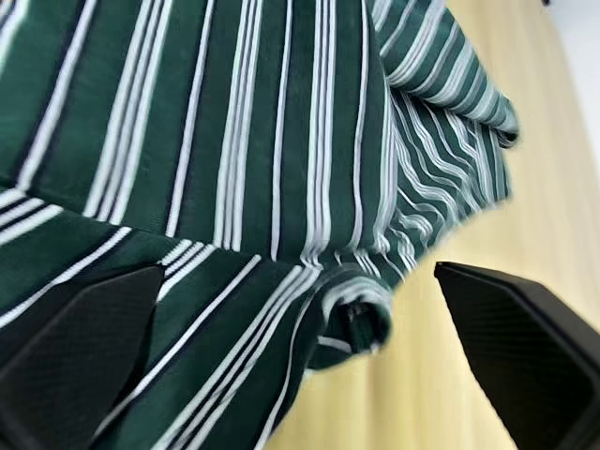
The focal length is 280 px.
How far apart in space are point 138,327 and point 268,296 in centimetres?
4.4

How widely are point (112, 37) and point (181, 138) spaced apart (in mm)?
36

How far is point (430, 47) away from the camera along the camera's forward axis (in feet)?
0.616

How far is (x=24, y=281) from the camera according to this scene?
7.8 cm

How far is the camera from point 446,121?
207mm

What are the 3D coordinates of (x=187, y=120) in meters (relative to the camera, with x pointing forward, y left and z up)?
(0.106, 0.041, 0.045)

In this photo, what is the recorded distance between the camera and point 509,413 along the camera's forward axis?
0.063 metres

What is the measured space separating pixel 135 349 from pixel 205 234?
4.3 centimetres

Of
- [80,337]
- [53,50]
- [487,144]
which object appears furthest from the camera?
[487,144]

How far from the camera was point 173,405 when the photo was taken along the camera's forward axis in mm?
87

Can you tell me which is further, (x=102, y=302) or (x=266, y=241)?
(x=266, y=241)

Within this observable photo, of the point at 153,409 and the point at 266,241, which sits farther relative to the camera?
the point at 266,241

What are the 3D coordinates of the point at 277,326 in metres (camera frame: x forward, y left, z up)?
(0.106, 0.008, -0.031)

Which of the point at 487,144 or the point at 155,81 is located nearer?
the point at 155,81

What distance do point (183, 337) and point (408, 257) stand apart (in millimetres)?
114

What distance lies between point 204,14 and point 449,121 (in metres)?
0.176

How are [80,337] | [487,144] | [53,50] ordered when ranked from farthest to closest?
1. [487,144]
2. [53,50]
3. [80,337]

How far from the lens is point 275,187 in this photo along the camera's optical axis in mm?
119

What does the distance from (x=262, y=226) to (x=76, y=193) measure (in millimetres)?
61

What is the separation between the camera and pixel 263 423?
95mm

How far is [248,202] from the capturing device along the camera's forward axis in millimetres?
114

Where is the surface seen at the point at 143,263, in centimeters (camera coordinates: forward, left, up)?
(8.9, 4.9, -0.6)

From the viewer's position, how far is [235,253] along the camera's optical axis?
4.30 inches
